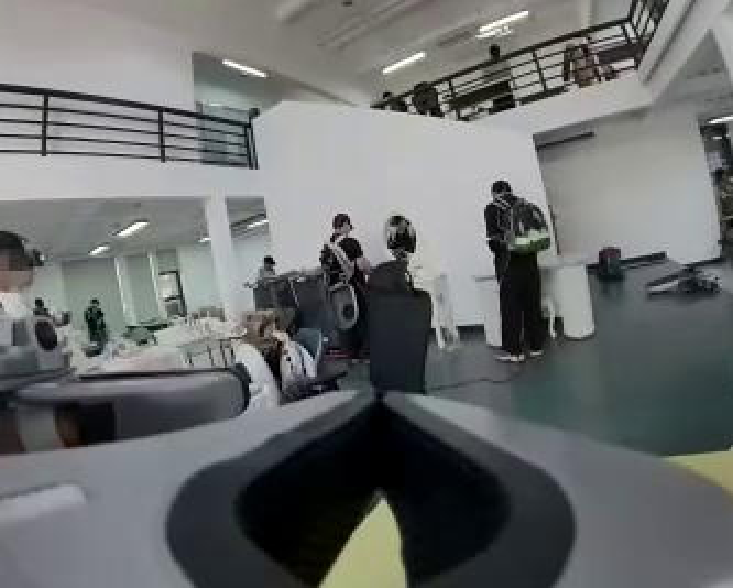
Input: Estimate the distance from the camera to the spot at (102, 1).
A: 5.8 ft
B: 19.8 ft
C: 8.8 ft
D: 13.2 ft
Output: C
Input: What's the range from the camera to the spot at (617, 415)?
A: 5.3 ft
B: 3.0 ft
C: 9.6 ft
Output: A
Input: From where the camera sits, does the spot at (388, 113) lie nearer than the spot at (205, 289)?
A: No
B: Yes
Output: B
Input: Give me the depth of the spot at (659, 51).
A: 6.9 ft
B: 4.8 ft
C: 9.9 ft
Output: A
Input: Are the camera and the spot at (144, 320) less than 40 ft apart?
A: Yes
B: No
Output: A
